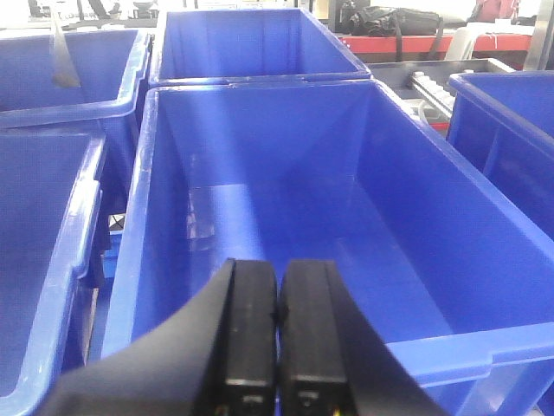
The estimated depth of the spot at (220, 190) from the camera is 70.0 centimetres.
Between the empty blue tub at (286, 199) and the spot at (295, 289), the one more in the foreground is the spot at (295, 289).
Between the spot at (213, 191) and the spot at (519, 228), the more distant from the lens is the spot at (213, 191).
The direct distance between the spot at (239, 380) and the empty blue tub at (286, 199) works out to 60.7 centimetres.
